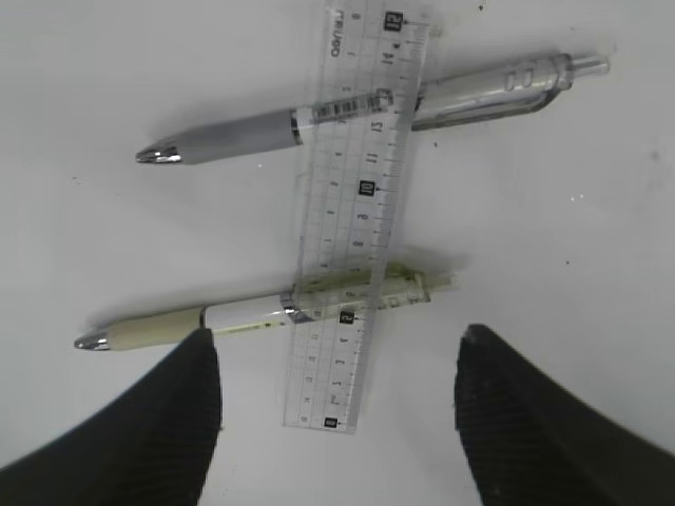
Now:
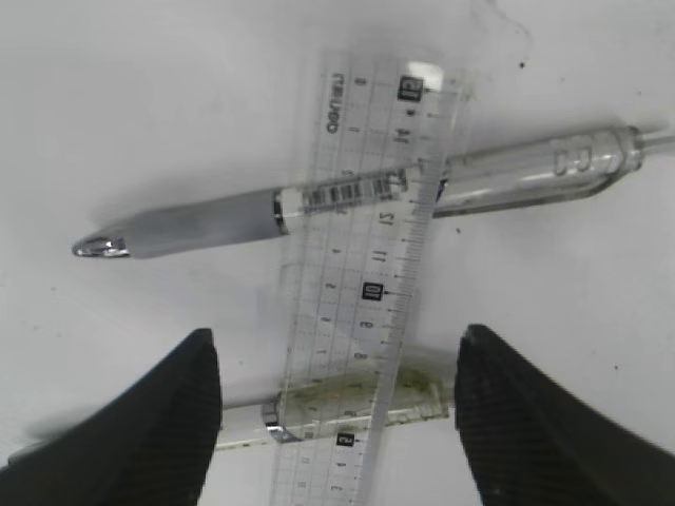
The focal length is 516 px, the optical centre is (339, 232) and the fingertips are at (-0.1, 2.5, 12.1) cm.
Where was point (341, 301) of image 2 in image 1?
[342, 196]
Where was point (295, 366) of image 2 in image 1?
[307, 253]
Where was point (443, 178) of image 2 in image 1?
[420, 96]
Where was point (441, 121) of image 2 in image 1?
[416, 46]
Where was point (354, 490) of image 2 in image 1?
[354, 364]
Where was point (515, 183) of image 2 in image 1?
[475, 98]
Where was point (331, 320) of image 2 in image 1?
[335, 213]
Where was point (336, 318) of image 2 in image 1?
[339, 211]
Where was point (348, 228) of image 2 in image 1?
[347, 135]
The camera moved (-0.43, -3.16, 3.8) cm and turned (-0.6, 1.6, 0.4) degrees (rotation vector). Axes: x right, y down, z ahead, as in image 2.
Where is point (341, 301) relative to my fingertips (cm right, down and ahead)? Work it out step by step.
Match in image 1: (342, 196)
Lens distortion: small
With the camera's turn undone = (342, 196) rotated by (0.6, -1.6, -0.4) degrees = (327, 191)
Parallax in y = 191 - 301 = -110 px
Pixels from centre = 191 - 232 = -41 px
Depth = (focal length × move down - pixels from centre × move ahead) / parallax = (516 × (-3.16) - (-41) × 3.8) / (-110) = (-1630.56 - (-155.8)) / (-110) = -1474.76 / (-110) = 13.4 cm
Right of the camera = (x - centre x) × depth / focal length = (341 - 339) × 13.4 / 516 = 0.1 cm
Down from the camera = (y - centre y) × depth / focal length = (301 - 232) × 13.4 / 516 = 1.8 cm
From the fingertips = (right, down, depth) - fingertips = (0.1, 1.8, 13.4) - (-0.1, 2.5, 12.1) = (0.2, -0.7, 1.3) cm
If I closed now, would that point be between the fingertips? maybe
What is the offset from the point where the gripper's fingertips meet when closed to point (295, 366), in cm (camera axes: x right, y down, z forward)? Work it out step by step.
Match in image 1: (307, 253)
Lens distortion: small
With the camera's turn undone = (307, 253) rotated by (0.6, -1.6, -0.4) degrees = (293, 248)
Parallax in y = 248 - 366 = -118 px
Pixels from centre = 248 - 232 = 16 px
Depth = (focal length × move down - pixels from centre × move ahead) / parallax = (516 × (-3.16) - 16 × 3.8) / (-118) = (-1630.56 - 60.8) / (-118) = -1691.36 / (-118) = 14.3 cm
Right of the camera = (x - centre x) × depth / focal length = (295 - 339) × 14.3 / 516 = -1.2 cm
Down from the camera = (y - centre y) × depth / focal length = (366 - 232) × 14.3 / 516 = 3.7 cm
From the fingertips = (right, down, depth) - fingertips = (-1.2, 3.7, 14.3) - (-0.1, 2.5, 12.1) = (-1.1, 1.2, 2.2) cm
If I closed now, would that point be between the fingertips? no
